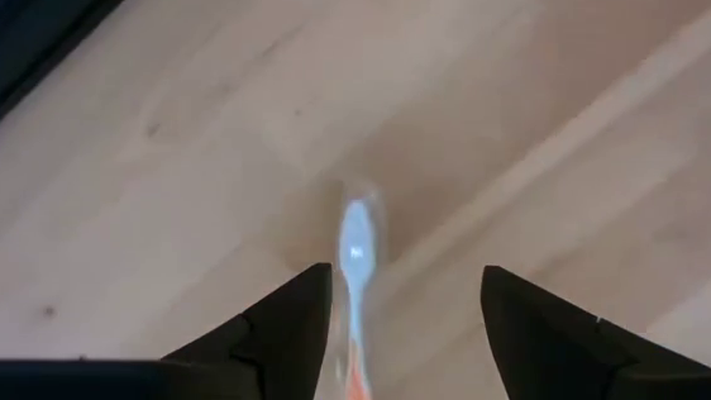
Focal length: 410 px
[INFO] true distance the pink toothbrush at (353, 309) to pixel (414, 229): 4.1 centimeters
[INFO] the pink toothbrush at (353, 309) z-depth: 16.8 centimeters
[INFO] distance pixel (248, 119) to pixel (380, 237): 7.0 centimeters
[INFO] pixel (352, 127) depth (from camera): 16.1 centimeters
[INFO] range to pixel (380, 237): 16.7 centimeters
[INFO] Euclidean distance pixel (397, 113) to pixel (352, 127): 1.8 centimeters
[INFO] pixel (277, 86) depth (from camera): 15.9 centimeters
